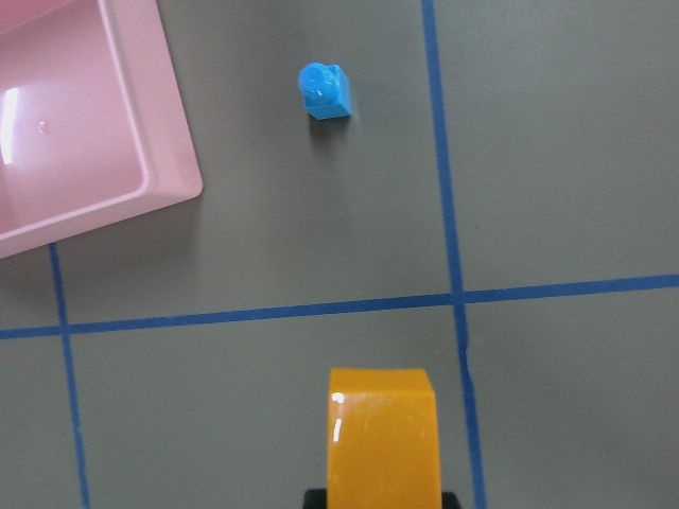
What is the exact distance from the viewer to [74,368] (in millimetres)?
498

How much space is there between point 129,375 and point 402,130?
0.350 meters

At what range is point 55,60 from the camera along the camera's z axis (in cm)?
48.7

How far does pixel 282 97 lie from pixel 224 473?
354mm

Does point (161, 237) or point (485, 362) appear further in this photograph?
point (161, 237)

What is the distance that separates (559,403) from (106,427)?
0.426 m

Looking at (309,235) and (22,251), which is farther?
(22,251)

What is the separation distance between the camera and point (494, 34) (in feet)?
1.293

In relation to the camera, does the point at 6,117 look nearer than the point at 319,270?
No

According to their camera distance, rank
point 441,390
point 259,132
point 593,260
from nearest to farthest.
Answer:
point 593,260 < point 441,390 < point 259,132

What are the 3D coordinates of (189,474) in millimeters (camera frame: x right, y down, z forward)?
(-146, 214, 473)

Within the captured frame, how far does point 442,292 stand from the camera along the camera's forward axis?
41.1 centimetres

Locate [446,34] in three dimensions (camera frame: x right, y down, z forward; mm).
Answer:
(86, -180, 403)

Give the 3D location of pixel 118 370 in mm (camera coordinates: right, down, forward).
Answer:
(-220, 117, 486)

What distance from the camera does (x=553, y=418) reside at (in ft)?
1.295

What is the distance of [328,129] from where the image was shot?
0.428 m

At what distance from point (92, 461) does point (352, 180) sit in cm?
38.7

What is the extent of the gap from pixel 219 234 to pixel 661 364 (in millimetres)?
382

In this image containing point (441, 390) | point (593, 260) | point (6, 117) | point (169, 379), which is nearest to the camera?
point (593, 260)

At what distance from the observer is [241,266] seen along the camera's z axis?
1.481ft

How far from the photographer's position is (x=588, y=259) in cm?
38.5

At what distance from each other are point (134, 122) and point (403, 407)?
31.1 cm

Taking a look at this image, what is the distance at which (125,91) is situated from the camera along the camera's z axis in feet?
1.178
